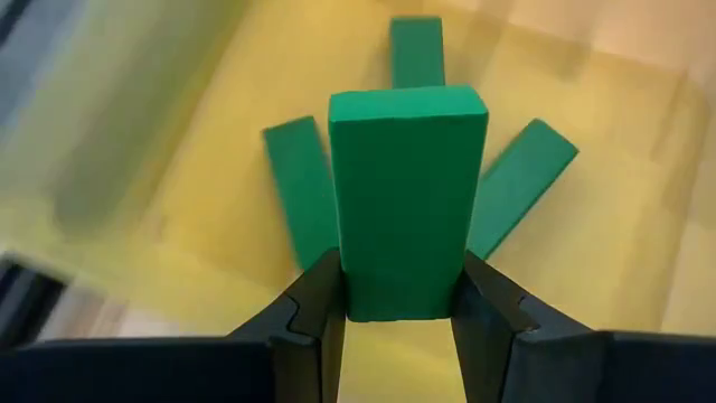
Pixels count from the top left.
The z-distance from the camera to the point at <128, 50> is 6.0 in.
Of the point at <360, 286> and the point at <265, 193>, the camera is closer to the point at <360, 286>.
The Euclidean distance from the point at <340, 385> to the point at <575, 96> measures 6.7 in.
